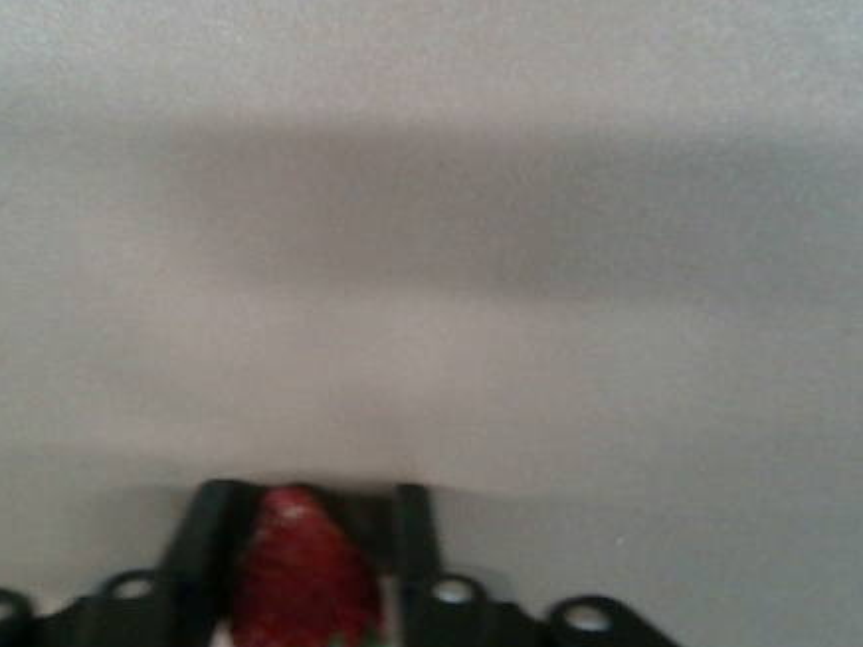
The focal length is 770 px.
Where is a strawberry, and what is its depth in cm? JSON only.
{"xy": [305, 624], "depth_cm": 13.7}
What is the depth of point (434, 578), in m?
0.120
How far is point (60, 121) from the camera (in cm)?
13.8
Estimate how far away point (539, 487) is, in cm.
15.5
